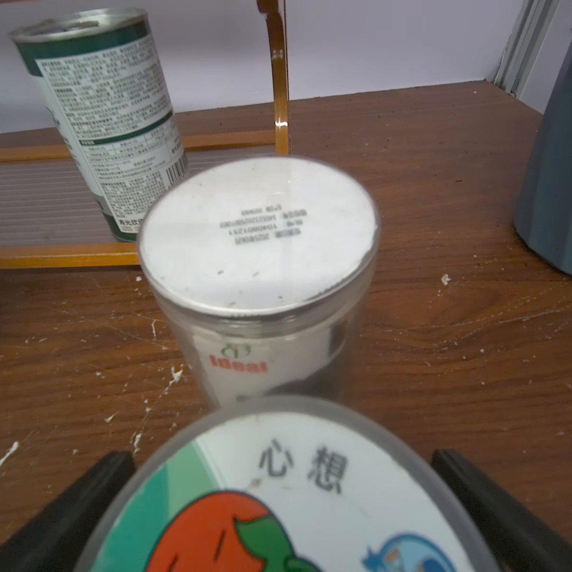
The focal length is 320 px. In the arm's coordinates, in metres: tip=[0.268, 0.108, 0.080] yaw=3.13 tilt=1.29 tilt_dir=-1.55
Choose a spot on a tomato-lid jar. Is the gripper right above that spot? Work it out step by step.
Tomato-lid jar: pixel (292, 505)
Spot straight below the gripper: (270, 471)
Gap right in the picture ≈ 0.007 m
Gap up in the picture ≈ -0.015 m
Picture right, in the arm's axes = (cos(yaw), sin(yaw)) = (cos(3.13), sin(3.13)) = (-1.000, 0.012)
Picture up, in the arm's axes = (-sin(yaw), cos(yaw)) = (-0.012, -1.000)
Move = gap right × picture right + gap up × picture up = 0.007 × (-1.000, 0.012) + (-0.015) × (-0.012, -1.000) = (-0.007, 0.015) m
Goal = tip + move = (0.268, 0.108) + (-0.007, 0.015) = (0.261, 0.123) m
Length of the move = √((-0.007)² + 0.015²) = 0.017 m
Lined up (within 0.02 m)? 0.017 < 0.02, so yes
